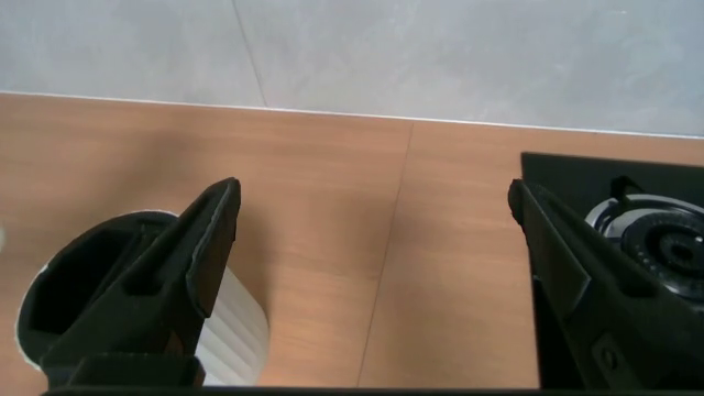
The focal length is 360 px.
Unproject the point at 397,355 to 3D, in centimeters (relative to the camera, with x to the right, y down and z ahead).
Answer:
(5.7, 19.6, 44.3)

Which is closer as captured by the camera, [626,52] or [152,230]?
[152,230]

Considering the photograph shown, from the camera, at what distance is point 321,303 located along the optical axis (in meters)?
0.497

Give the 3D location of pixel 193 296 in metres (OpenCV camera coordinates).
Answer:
(-0.037, 0.024, 0.085)

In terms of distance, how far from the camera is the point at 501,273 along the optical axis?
19.84 inches

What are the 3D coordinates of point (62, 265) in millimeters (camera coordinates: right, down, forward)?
(-254, 60, 313)

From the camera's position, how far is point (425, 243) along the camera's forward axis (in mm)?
549

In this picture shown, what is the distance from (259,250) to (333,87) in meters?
0.369

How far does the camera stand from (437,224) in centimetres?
56.7

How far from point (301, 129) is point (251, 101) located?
0.161 m

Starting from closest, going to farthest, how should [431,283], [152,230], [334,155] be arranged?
[152,230]
[431,283]
[334,155]

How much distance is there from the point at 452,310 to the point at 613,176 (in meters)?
0.322

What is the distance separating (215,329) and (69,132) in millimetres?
797

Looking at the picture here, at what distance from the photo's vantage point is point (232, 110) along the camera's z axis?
0.837m

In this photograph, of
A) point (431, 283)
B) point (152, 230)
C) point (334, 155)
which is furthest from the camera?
point (334, 155)

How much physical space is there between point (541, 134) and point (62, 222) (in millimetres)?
875

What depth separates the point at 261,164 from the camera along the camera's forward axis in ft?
2.295

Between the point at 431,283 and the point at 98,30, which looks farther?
the point at 98,30

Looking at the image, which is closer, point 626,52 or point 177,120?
point 626,52

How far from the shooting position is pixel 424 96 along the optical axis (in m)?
0.704

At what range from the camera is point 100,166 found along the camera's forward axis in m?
0.741

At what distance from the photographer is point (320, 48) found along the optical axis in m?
0.679

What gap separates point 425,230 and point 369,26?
1.191ft
